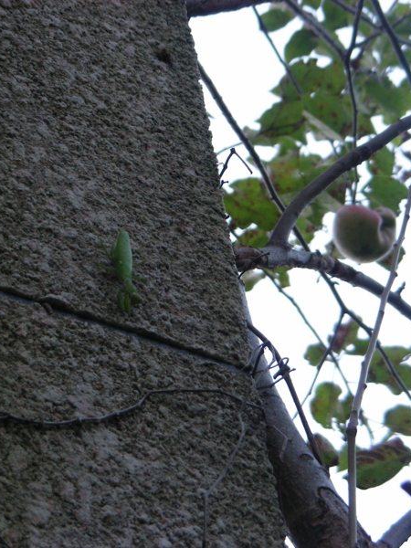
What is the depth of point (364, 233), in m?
4.11
